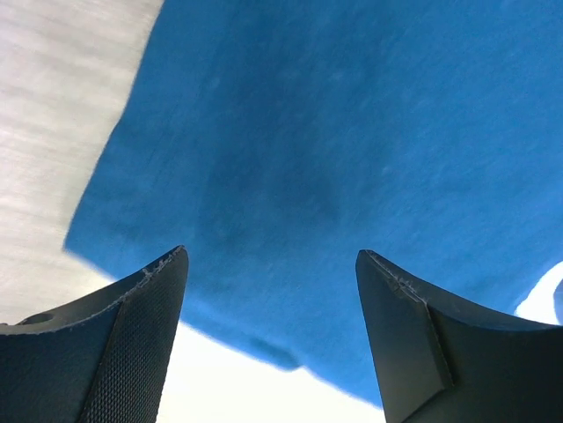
side shift to align with the blue cloth at column 292, row 136 - Right by 0.9 centimetres.
the blue cloth at column 292, row 136 forward separation from fingertips along the approach axis - 5.1 centimetres.
